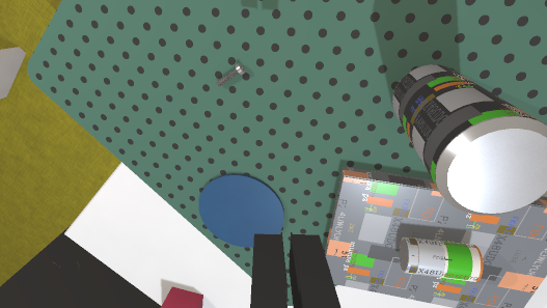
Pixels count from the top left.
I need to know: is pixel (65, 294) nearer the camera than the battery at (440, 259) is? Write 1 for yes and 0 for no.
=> 0
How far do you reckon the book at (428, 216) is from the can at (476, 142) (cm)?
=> 17.2 centimetres.
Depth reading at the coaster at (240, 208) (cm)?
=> 34.6 centimetres.
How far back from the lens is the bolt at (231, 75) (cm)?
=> 27.9 centimetres.
